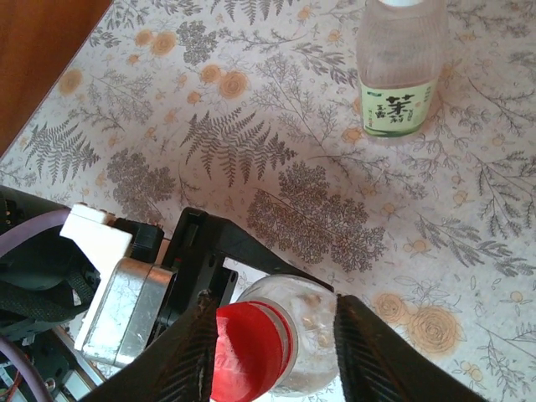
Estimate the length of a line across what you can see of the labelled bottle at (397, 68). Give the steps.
True size ≈ 5.8 cm
Edge pixels: (358, 68), (440, 68)
Apparent size = 440 − 358 = 82 px
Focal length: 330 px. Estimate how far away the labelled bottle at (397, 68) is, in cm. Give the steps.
Distance = focal length × true size ÷ apparent size = 330 × 5.8 ÷ 82 = 23.3 cm
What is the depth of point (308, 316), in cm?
15.2
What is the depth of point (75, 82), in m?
0.520
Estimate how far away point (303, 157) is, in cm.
37.7
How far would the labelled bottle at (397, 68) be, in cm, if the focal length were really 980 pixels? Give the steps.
Distance = focal length × true size ÷ apparent size = 980 × 5.8 ÷ 82 = 69.3 cm
